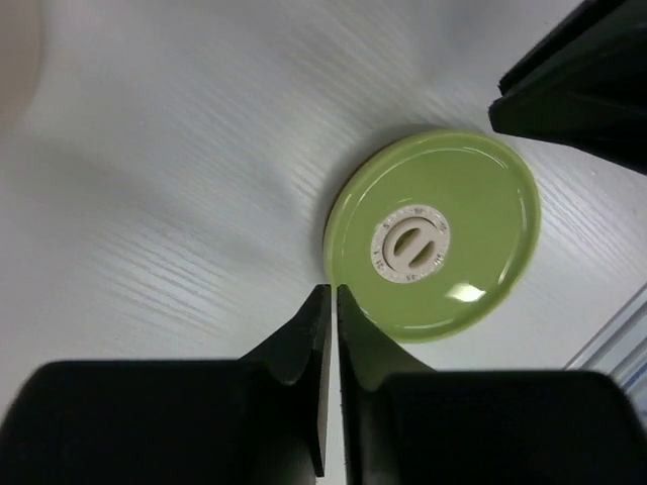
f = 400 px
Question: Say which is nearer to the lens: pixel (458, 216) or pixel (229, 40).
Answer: pixel (229, 40)

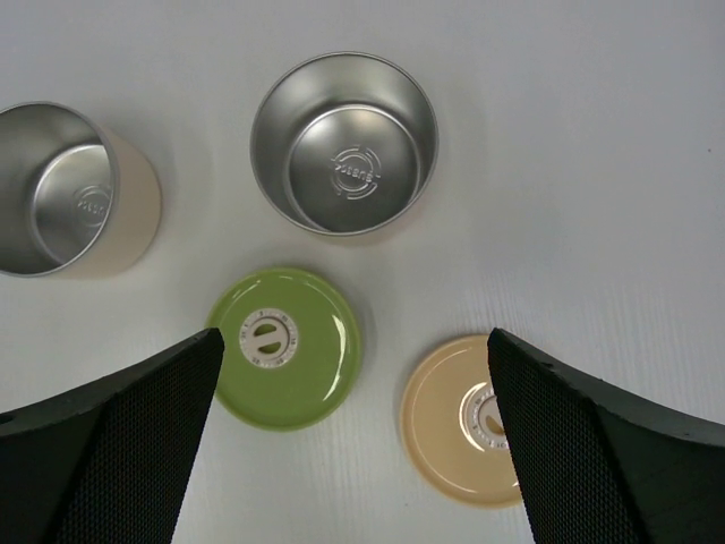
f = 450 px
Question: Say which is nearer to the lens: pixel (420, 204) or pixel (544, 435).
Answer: pixel (544, 435)

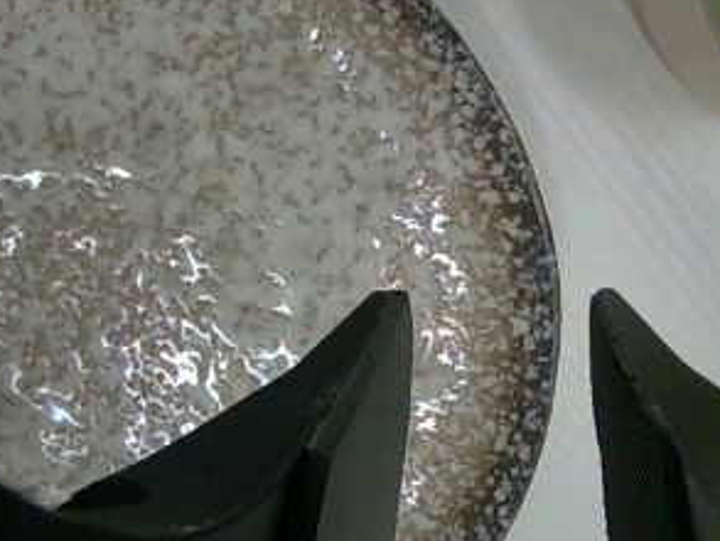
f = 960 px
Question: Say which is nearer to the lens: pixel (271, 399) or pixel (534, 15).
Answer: pixel (271, 399)

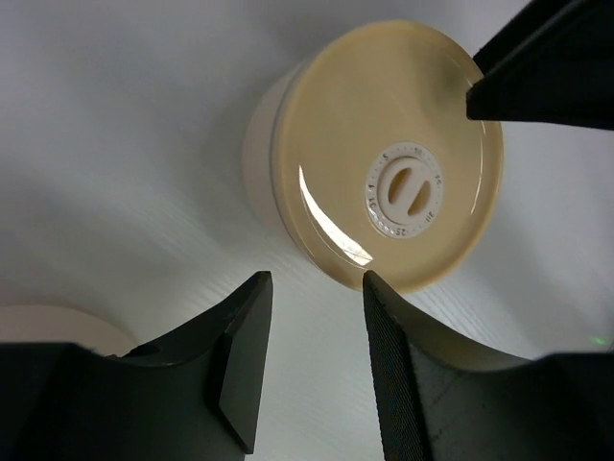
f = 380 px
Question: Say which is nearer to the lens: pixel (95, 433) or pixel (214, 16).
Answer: pixel (95, 433)

